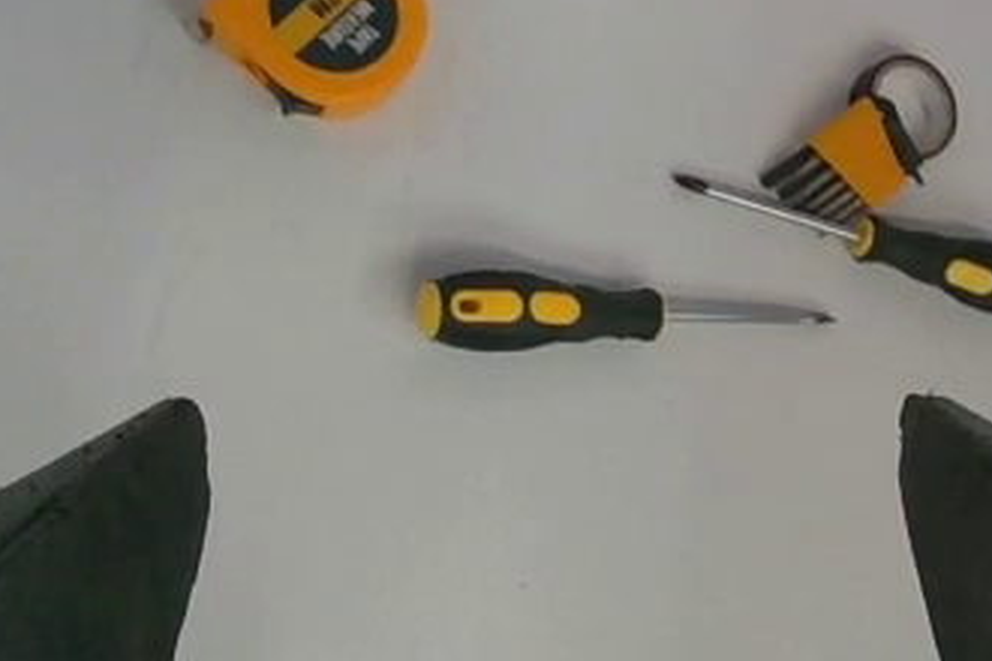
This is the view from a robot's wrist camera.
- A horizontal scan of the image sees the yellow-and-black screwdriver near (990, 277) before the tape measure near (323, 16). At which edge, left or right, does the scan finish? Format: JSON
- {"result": "left"}
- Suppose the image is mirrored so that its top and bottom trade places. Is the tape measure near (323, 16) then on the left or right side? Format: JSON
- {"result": "left"}
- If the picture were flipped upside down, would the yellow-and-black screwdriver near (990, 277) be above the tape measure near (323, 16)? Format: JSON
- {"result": "yes"}
